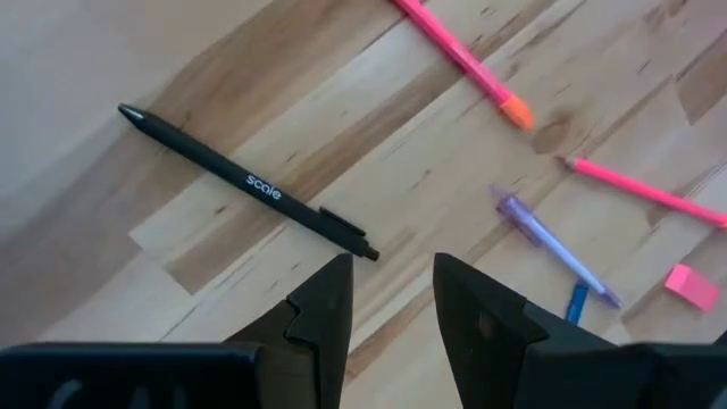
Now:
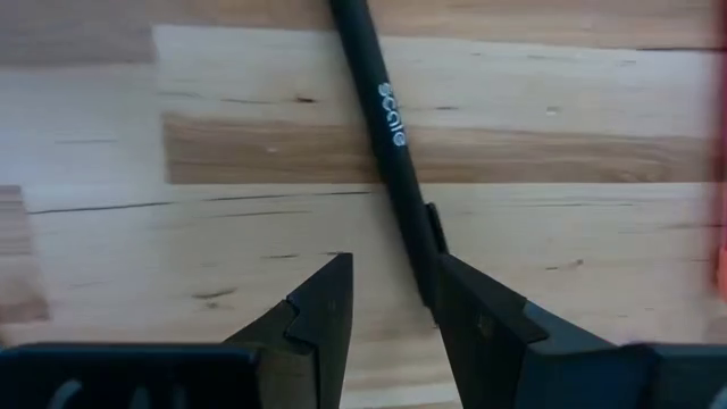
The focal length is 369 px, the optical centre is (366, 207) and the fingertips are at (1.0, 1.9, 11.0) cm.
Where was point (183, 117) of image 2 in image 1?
[173, 261]
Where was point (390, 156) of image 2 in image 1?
[279, 205]
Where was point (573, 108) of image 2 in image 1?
[354, 104]
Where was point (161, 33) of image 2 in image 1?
[134, 234]
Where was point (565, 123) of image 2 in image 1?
[357, 114]
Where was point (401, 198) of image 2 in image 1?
[303, 218]
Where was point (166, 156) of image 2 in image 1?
[180, 283]
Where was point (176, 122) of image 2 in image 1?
[171, 265]
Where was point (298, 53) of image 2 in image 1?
[199, 193]
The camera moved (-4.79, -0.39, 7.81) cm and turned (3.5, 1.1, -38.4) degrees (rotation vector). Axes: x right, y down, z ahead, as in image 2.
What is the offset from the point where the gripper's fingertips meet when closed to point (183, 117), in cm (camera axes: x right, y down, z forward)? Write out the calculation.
Match in image 1: (173, 261)
Lens distortion: small
Without the rotation = (173, 261) rotated by (-3.5, -1.1, 38.4) degrees = (165, 147)
Shift in y = 147 - 117 = 30 px
Pixels from centre = 147 - 207 = -60 px
Depth = (focal length * move down - pixels from centre * move ahead) / shift = (369 * (-0.39) - (-60) * 7.81) / 30 = (-143.91 - (-468.6)) / 30 = 324.69 / 30 = 10.8 cm
Right of the camera = (x - centre x) * depth / focal length = (183 - 366) * 10.8 / 369 = -5.4 cm
Down from the camera = (y - centre y) * depth / focal length = (117 - 207) * 10.8 / 369 = -2.6 cm
From the fingertips = (right, down, depth) - fingertips = (-5.4, -2.6, 10.8) - (1.0, 1.9, 11.0) = (-6.4, -4.5, -0.2) cm
Would closing now pinch that exact spot? no
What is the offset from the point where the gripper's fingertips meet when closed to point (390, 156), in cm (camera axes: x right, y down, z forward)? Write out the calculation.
Match in image 1: (279, 205)
Lens distortion: small
Without the rotation = (279, 205) rotated by (-3.5, -1.1, 38.4) degrees = (285, 170)
Shift in x = 285 - 390 = -105 px
Pixels from centre = 285 - 366 = -81 px
Depth = (focal length * move right - pixels from centre * move ahead) / shift = (369 * (-4.79) - (-81) * 7.81) / (-105) = (-1767.51 - (-632.61)) / (-105) = -1134.9 / (-105) = 10.8 cm
Right of the camera = (x - centre x) * depth / focal length = (390 - 366) * 10.8 / 369 = 0.7 cm
Down from the camera = (y - centre y) * depth / focal length = (156 - 207) * 10.8 / 369 = -1.5 cm
From the fingertips = (right, down, depth) - fingertips = (0.7, -1.5, 10.8) - (1.0, 1.9, 11.0) = (-0.3, -3.4, -0.2) cm
Would closing now pinch that exact spot? no
